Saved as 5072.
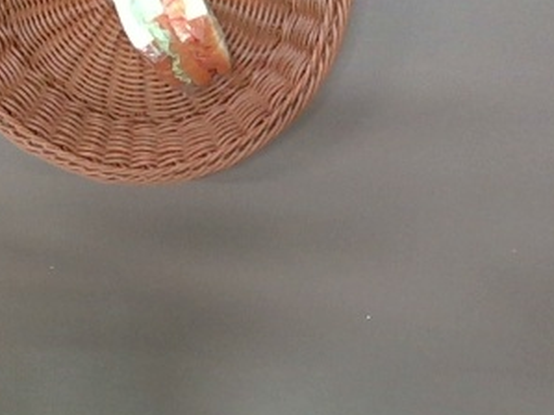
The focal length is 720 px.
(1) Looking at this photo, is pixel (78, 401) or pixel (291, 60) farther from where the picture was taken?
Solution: pixel (78, 401)
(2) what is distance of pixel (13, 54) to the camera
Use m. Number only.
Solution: 0.534
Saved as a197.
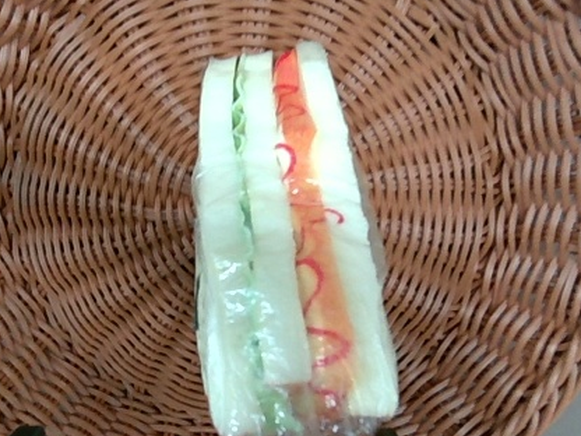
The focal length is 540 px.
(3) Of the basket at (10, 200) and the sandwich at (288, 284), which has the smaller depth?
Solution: sandwich
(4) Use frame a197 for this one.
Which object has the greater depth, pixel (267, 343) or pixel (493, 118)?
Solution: pixel (493, 118)
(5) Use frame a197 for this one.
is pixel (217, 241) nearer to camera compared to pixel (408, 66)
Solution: Yes
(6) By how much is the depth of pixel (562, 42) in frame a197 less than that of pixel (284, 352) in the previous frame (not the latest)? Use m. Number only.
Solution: 0.433
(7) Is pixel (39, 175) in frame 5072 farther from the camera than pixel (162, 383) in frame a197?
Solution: Yes
